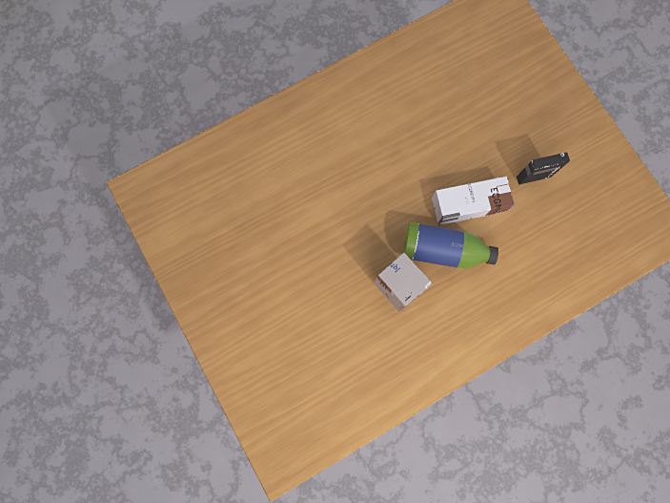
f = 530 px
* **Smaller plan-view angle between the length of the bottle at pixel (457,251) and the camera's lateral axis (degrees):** 10°
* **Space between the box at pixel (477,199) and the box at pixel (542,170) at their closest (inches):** 1.3 in
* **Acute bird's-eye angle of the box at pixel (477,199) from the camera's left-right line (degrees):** 12°
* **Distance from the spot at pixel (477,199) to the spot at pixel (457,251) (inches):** 4.0 in
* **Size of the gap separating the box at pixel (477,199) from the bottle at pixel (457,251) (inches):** 0.5 in
